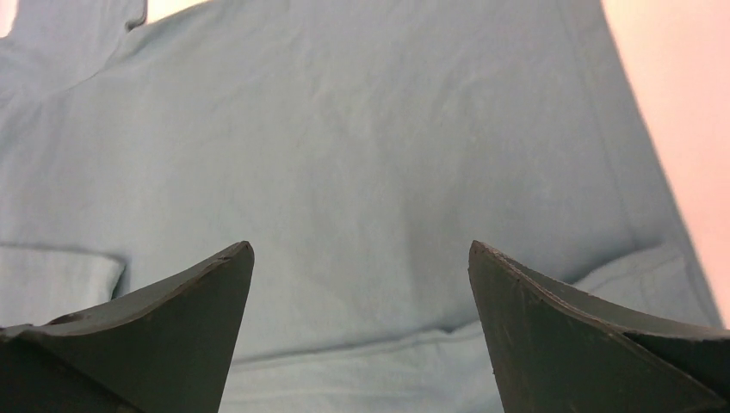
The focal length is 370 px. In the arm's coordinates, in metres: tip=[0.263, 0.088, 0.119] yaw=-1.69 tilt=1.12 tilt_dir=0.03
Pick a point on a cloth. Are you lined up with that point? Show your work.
Cloth: pixel (57, 283)
Going straight down, the gripper lands at: (409, 265)
Offset right in the image: about -0.330 m
Offset up in the image: about -0.011 m
Image right, in the arm's axes = (cos(yaw), sin(yaw)) = (cos(-1.69), sin(-1.69)) = (-0.119, -0.993)
Image up, in the arm's axes = (-sin(yaw), cos(yaw)) = (0.993, -0.119)
Move = offset right * image right + offset up * image up = -0.330 * (-0.119, -0.993) + (-0.011) * (0.993, -0.119) = (0.028, 0.329) m
New position = tip + move = (0.263, 0.088) + (0.028, 0.329) = (0.291, 0.417) m
Distance to move = sqrt(0.028^2 + 0.329^2) = 0.330 m
Lined up (within 0.02 m)? 0.330 >= 0.02, so no
